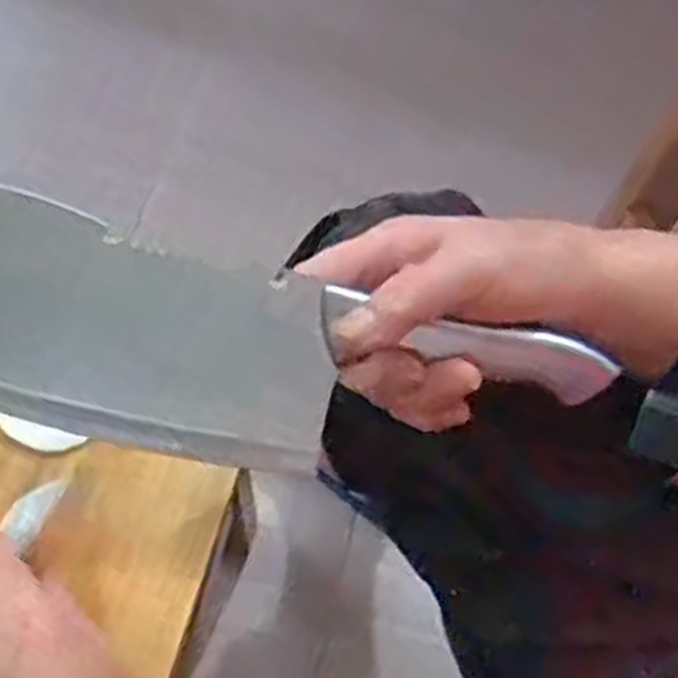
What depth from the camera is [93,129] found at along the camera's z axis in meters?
1.240

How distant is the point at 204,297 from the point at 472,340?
116 mm

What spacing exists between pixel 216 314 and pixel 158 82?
36.31 inches

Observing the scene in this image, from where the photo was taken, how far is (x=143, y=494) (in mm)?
469

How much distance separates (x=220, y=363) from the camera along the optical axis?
16.73 inches

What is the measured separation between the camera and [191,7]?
129.7 centimetres

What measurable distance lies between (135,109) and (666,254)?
959 millimetres

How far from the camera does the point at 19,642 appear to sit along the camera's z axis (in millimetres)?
359

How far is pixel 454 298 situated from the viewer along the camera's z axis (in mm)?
403

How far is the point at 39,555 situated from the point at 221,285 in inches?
6.20

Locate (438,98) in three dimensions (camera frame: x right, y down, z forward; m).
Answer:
(0.131, -0.324, 1.333)

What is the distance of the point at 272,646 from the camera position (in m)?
0.854

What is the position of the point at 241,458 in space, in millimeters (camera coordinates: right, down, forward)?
(-44, 53, 431)

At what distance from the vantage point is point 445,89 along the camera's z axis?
1.324 meters

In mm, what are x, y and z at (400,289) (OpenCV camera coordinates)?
(24, -20, 400)

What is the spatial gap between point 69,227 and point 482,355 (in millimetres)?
184

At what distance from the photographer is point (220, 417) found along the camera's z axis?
1.406ft
